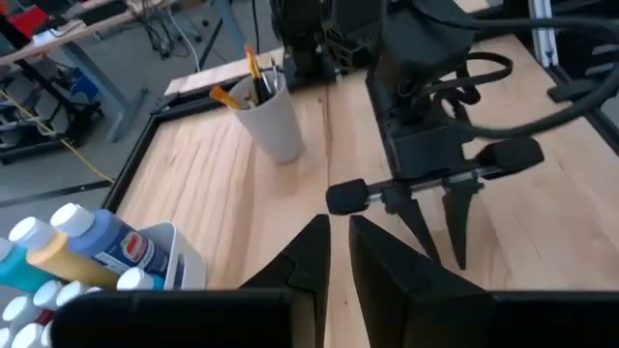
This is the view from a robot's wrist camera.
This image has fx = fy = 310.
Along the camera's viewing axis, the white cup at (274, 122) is 44 centimetres out.
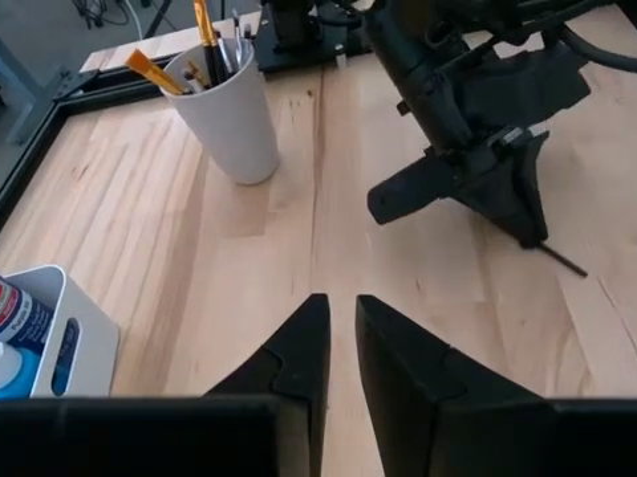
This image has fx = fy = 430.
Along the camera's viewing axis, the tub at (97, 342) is 33 centimetres out.
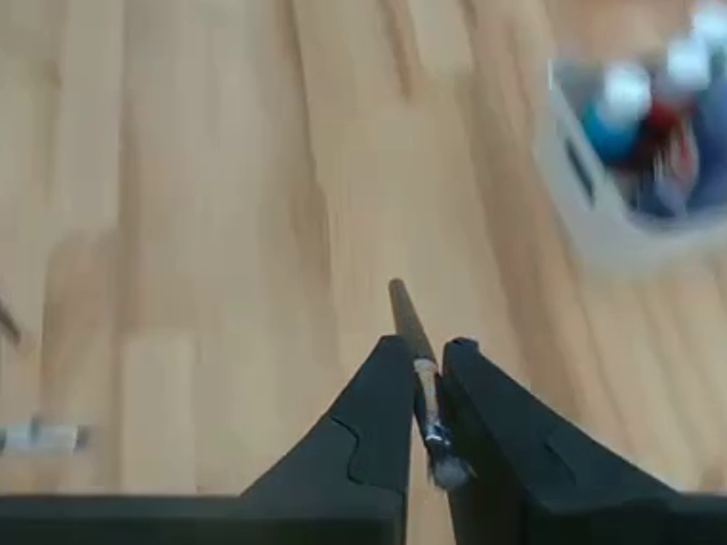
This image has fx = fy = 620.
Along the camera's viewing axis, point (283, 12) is 51 centimetres out.
